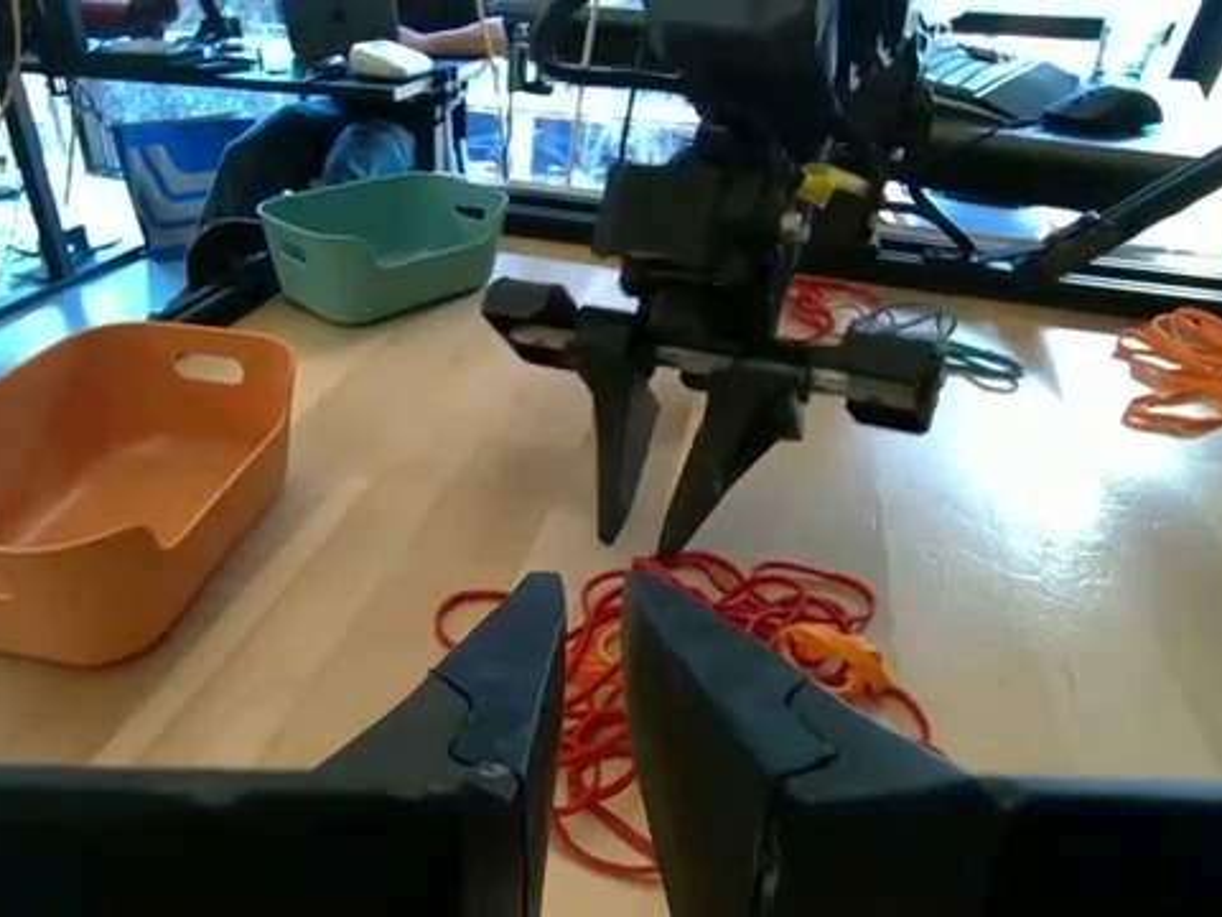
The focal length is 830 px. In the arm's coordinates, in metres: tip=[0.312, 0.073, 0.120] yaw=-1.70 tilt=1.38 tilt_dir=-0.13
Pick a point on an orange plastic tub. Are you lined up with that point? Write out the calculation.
Orange plastic tub: pixel (54, 510)
Where the gripper would land if it went straight down: below the picture
Error right in the picture ≈ -0.198 m
Error up in the picture ≈ 0.193 m
Picture right, in the arm's axes = (cos(yaw), sin(yaw)) = (cos(-1.70), sin(-1.70)) = (-0.129, -0.992)
Picture up, in the arm's axes = (-sin(yaw), cos(yaw)) = (0.992, -0.129)
Move = error right · picture right + error up · picture up = -0.198 · (-0.129, -0.992) + 0.193 · (0.992, -0.129) = (0.217, 0.172) m
Goal = tip + move = (0.312, 0.073) + (0.217, 0.172) = (0.529, 0.245) m
Distance to move = √(0.217² + 0.172²) = 0.277 m
Lined up (within 0.02 m)? 0.277 ≥ 0.02, so no
